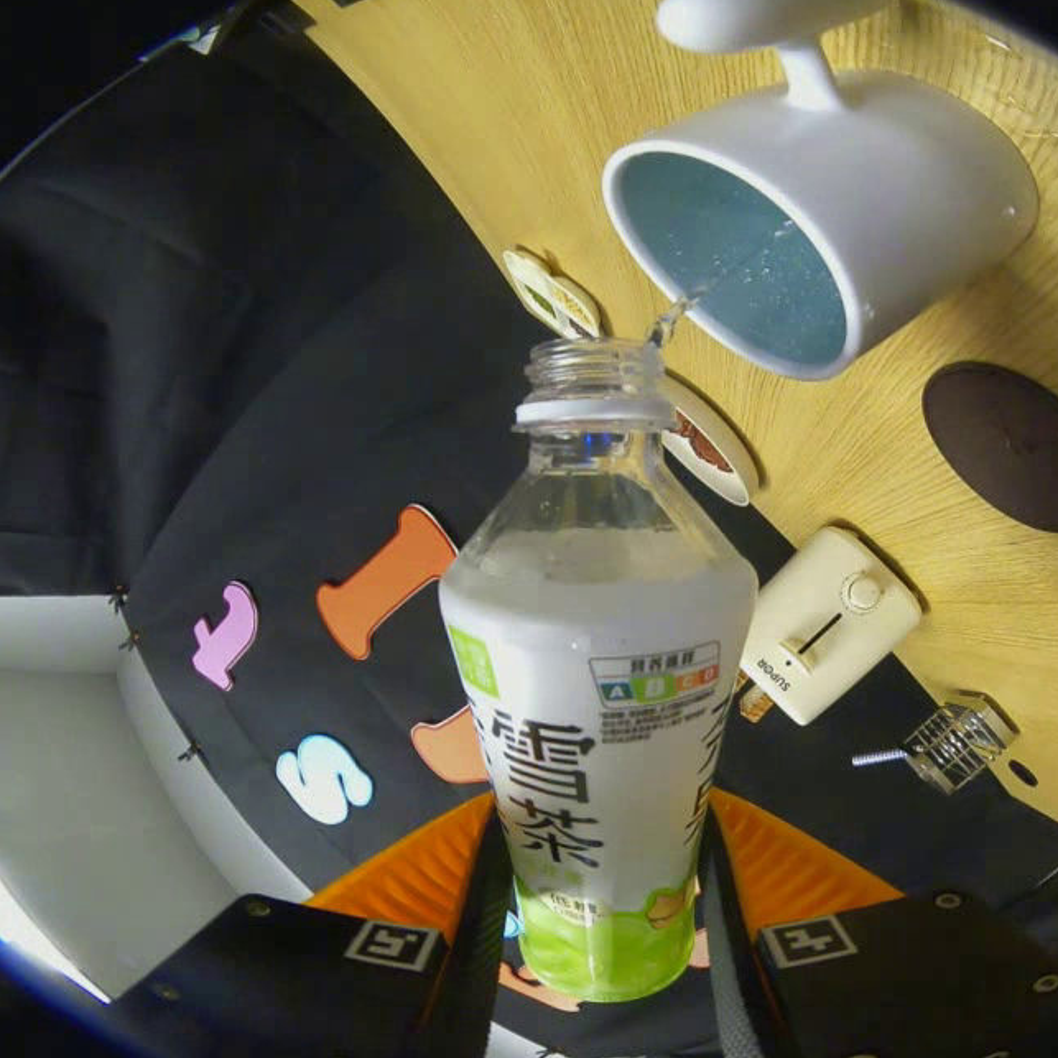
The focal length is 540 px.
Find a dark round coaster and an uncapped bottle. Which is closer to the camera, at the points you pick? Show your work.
Dark round coaster: pixel (1017, 446), depth ~ 16.9 cm
Uncapped bottle: pixel (596, 678), depth ~ 8.3 cm
Comparison: 8.3 < 16.9
Closer: uncapped bottle
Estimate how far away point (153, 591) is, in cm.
100.4
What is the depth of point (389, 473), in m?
0.815
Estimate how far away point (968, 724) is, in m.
0.414
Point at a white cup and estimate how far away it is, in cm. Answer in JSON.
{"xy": [839, 201], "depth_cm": 5.7}
